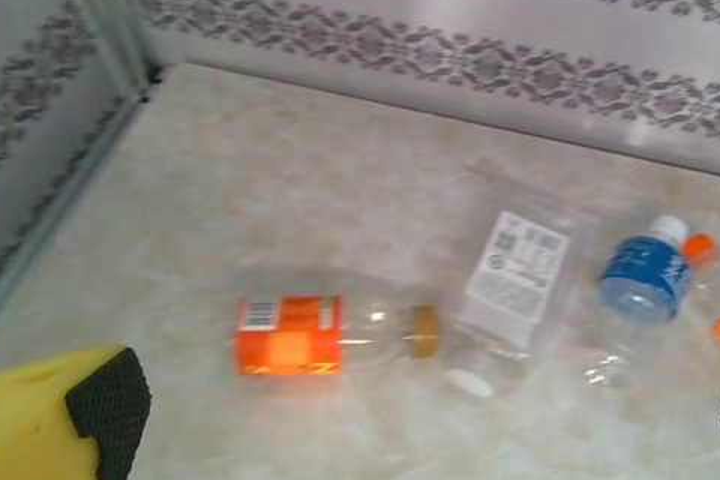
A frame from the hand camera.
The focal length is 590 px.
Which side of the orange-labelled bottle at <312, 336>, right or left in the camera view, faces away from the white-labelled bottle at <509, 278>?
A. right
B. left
B.
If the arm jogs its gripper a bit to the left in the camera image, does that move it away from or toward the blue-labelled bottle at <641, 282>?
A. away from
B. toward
A.
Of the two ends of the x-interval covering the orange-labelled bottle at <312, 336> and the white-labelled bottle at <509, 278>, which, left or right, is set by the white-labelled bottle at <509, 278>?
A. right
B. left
A.
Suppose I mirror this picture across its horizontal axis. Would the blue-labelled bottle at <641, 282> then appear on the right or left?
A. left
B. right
B.
